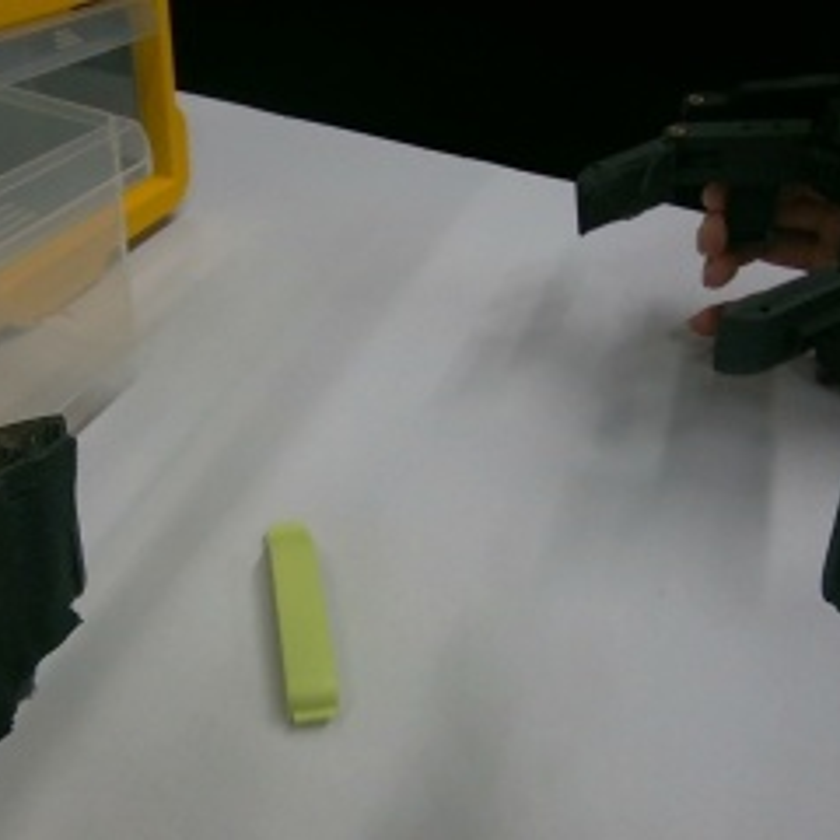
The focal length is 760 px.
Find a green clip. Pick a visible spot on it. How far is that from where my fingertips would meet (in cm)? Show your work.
Where the fingertips would meet: at (450, 464), depth ≈ 11.2 cm
Green clip: at (299, 624), depth ≈ 20.4 cm
Ahead = object depth - fingertip depth = 20.4 - 11.2 = 9.2 cm
Right of the fingertips ≈ -3.2 cm
Down from the fingertips ≈ 4.9 cm
Straight-line distance = √(ahead² + right² + down²) = √(9.2² + (-3.2)² + 4.9²) = 10.9 cm
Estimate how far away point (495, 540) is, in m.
0.25
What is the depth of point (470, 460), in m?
0.28
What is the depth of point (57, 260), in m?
0.21
